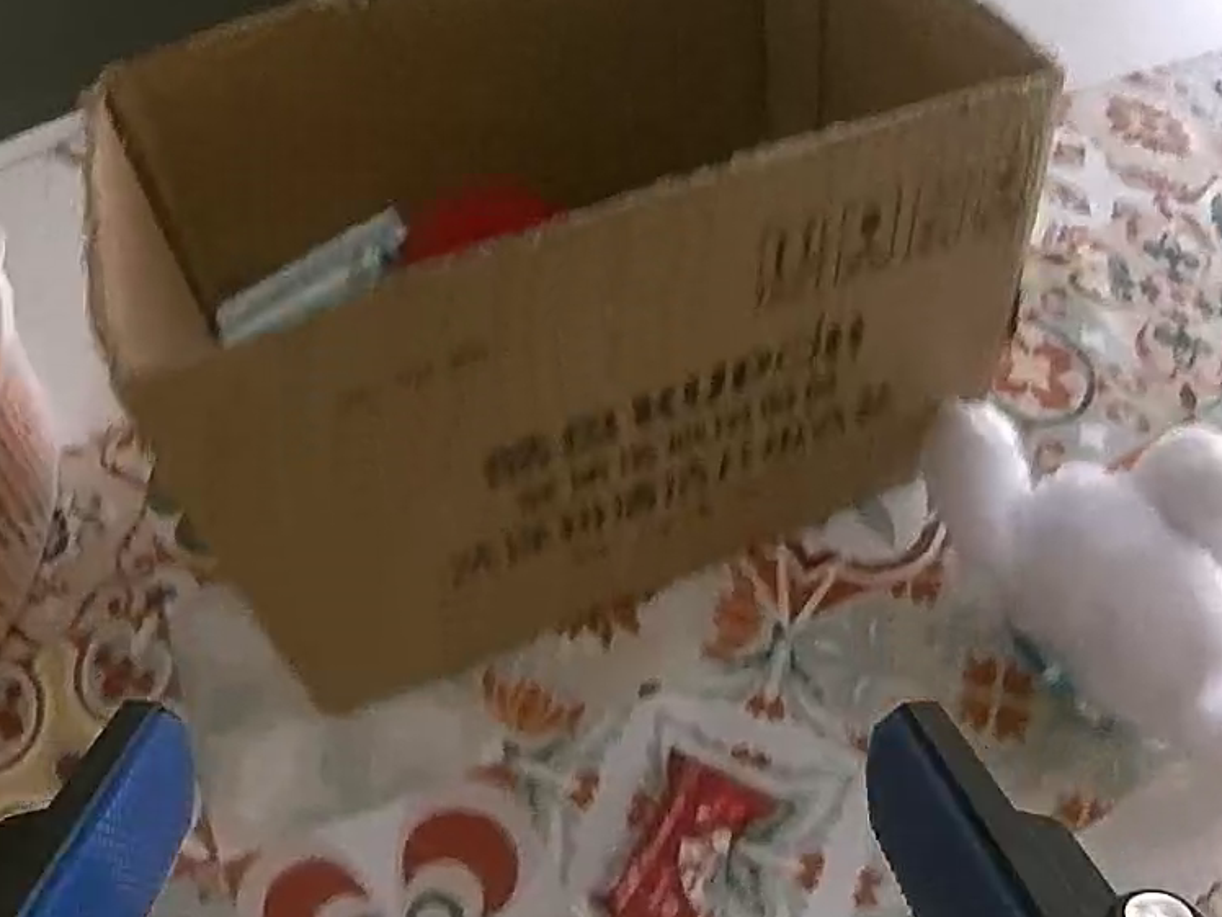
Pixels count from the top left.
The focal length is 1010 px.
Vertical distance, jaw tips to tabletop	0.154 m.
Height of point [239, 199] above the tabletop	0.094 m.
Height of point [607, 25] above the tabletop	0.113 m.
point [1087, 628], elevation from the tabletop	0.043 m.
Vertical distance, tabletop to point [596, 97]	0.086 m.
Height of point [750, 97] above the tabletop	0.068 m.
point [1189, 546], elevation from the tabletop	0.055 m.
